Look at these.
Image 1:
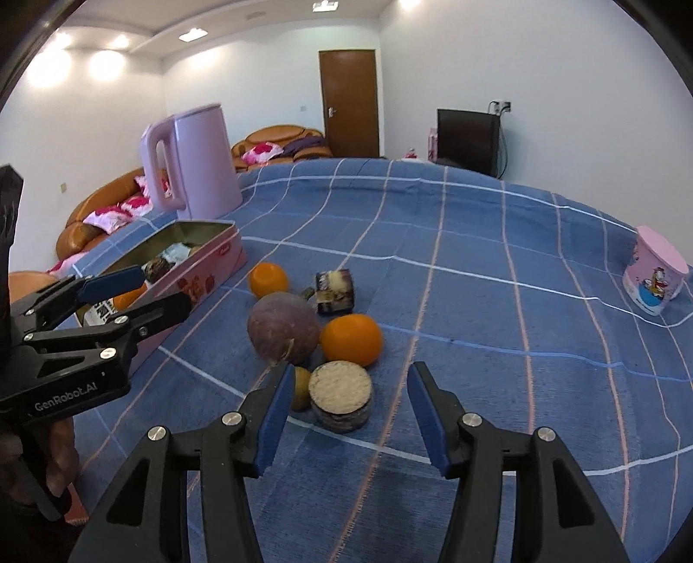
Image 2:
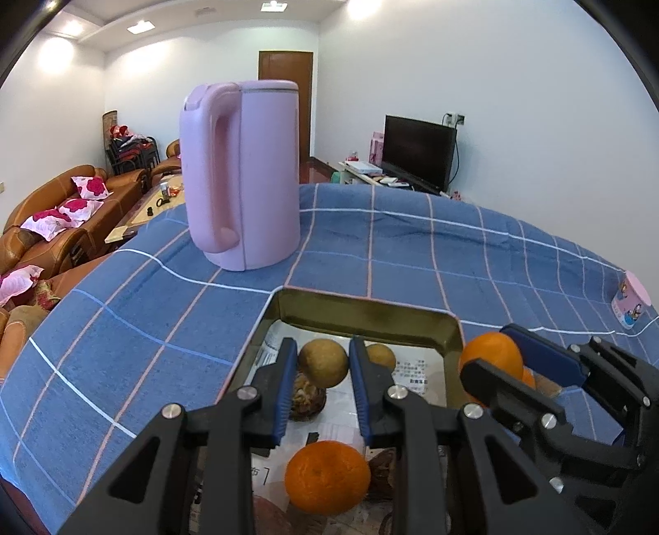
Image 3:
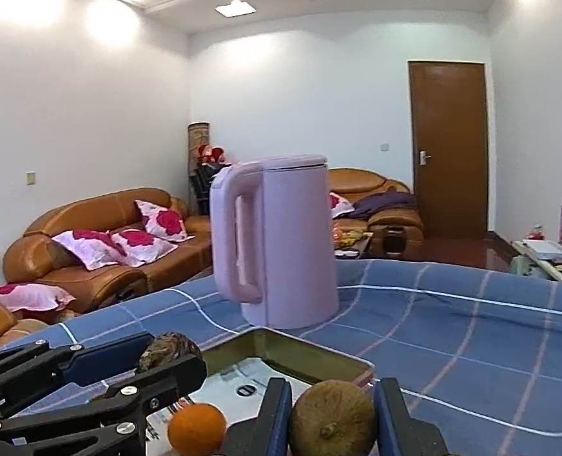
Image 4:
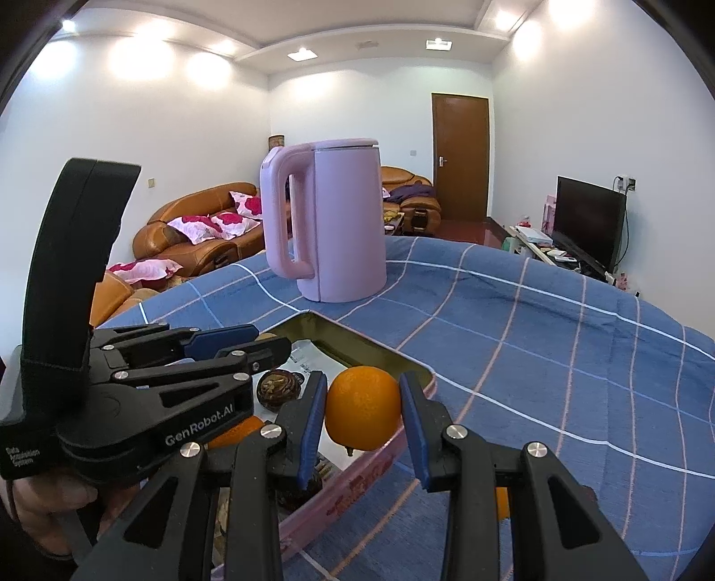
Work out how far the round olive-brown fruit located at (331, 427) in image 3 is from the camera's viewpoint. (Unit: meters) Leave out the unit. 0.093
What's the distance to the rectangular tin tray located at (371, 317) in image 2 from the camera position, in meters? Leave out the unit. 0.201
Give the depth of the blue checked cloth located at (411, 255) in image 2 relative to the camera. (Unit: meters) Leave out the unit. 0.325
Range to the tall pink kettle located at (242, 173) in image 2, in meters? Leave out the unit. 0.223
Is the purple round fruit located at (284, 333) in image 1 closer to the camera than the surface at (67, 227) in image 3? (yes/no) yes
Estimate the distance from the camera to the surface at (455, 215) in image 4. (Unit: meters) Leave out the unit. 3.981
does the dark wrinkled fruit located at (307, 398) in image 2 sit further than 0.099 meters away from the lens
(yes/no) yes
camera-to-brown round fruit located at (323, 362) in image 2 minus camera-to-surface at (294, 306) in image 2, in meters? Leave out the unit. -0.099
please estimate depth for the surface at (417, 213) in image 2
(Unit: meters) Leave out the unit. 0.345
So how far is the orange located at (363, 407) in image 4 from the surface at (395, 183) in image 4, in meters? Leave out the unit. 3.785
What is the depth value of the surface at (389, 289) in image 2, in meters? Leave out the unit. 0.271
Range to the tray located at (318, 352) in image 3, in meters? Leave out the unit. 0.341
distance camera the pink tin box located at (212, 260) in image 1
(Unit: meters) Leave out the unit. 0.240
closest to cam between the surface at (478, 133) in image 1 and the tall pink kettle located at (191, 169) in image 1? tall pink kettle located at (191, 169) in image 1
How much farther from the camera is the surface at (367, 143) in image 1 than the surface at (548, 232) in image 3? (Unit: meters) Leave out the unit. 1.379
